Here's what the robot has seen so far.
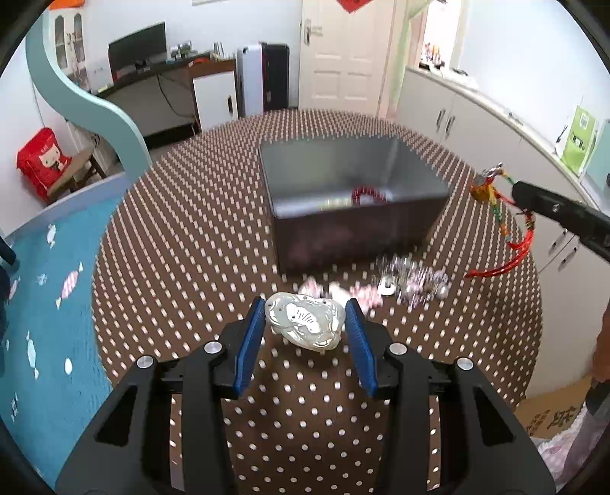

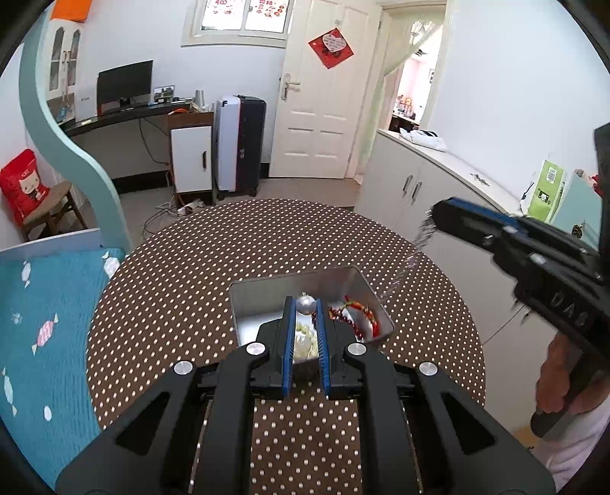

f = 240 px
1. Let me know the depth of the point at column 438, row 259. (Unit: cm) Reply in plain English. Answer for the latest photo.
The distance from the camera to the point at column 438, row 259 is 95.3 cm.
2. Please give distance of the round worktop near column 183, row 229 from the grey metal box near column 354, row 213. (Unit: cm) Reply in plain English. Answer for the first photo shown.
A straight line from the round worktop near column 183, row 229 to the grey metal box near column 354, row 213 would be 16.7 cm long.
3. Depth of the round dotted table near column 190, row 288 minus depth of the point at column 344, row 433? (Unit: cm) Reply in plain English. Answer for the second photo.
The depth offset of the round dotted table near column 190, row 288 relative to the point at column 344, row 433 is 10.5 cm.
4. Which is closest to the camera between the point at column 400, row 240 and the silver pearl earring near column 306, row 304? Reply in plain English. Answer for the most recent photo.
Checking the point at column 400, row 240 against the silver pearl earring near column 306, row 304, the one with less depth is the silver pearl earring near column 306, row 304.
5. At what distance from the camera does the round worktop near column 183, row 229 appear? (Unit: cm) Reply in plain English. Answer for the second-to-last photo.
Along the camera's viewing axis, the round worktop near column 183, row 229 is 21.1 cm out.
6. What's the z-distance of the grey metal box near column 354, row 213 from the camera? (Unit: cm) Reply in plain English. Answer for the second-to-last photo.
The distance between the lens and the grey metal box near column 354, row 213 is 14.7 cm.
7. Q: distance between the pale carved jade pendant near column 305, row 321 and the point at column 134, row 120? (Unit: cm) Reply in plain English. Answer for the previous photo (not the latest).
The pale carved jade pendant near column 305, row 321 and the point at column 134, row 120 sit about 239.9 cm from each other.
